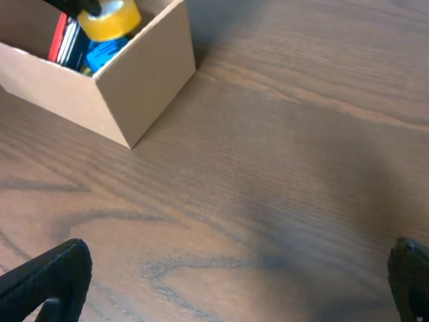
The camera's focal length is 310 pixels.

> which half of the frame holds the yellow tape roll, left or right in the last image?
left
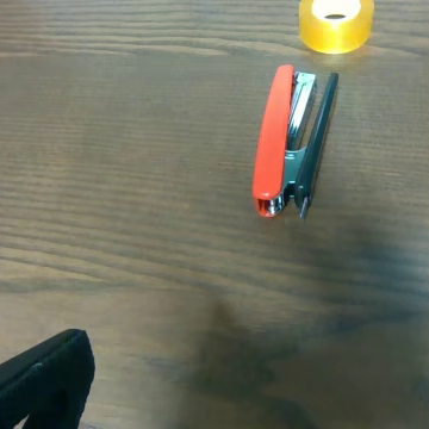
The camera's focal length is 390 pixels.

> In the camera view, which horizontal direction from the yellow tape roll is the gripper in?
left
